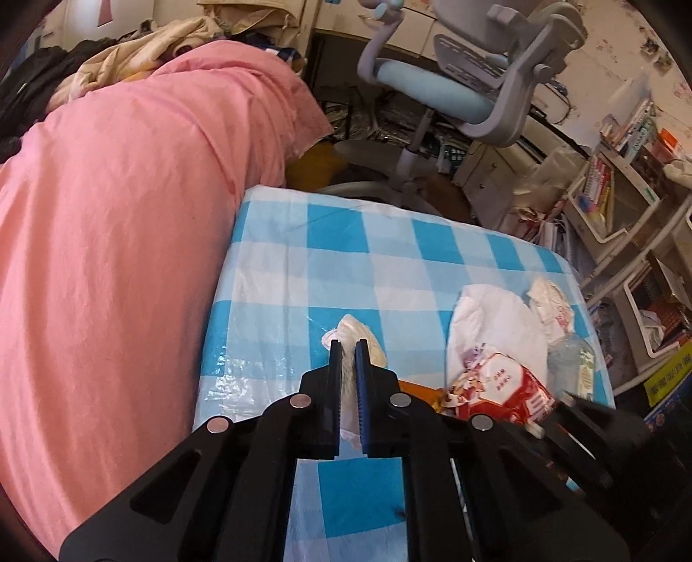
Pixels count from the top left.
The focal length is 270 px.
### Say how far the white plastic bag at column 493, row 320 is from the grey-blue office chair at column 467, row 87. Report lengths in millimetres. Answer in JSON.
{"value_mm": 529}

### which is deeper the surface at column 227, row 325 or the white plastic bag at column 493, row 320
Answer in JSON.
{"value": "white plastic bag at column 493, row 320"}

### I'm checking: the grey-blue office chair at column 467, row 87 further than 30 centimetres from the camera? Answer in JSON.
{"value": true}

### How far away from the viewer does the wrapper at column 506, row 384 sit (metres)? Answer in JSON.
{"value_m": 0.154}

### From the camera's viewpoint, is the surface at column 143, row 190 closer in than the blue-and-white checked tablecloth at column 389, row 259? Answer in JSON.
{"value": true}

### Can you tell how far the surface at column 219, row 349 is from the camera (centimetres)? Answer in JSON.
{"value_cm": 15.5}

